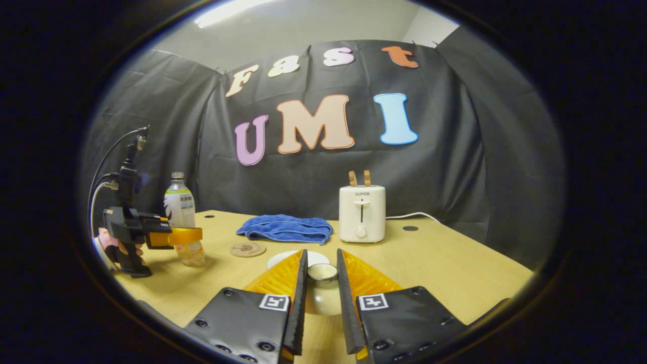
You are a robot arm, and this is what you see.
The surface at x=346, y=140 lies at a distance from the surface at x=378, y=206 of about 472mm.
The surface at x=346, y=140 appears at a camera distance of 764mm.
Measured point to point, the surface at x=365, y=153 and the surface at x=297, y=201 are 442mm apart.
